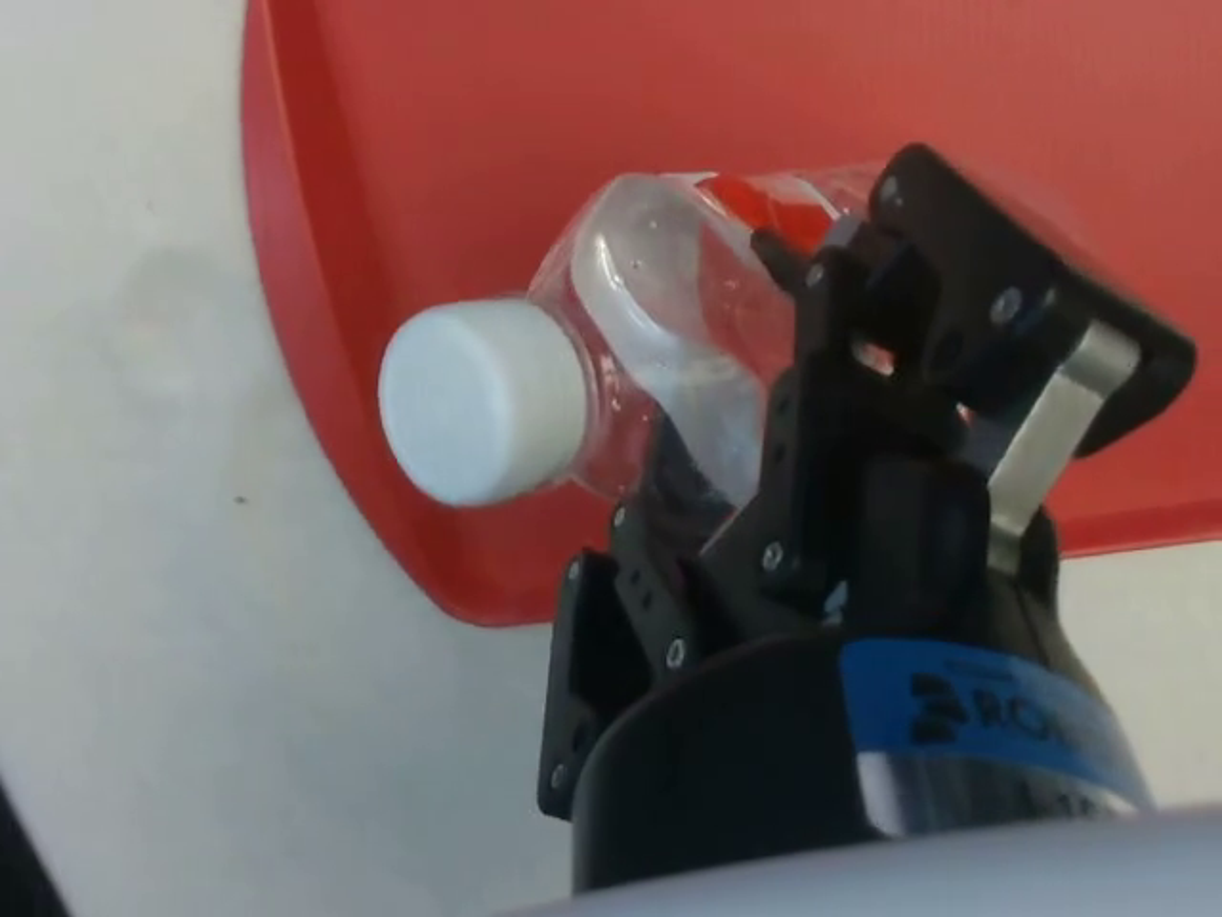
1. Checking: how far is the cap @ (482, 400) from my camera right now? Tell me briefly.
The cap @ (482, 400) has a depth from the camera of 23.6 cm.
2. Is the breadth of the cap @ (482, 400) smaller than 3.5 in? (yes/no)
Yes
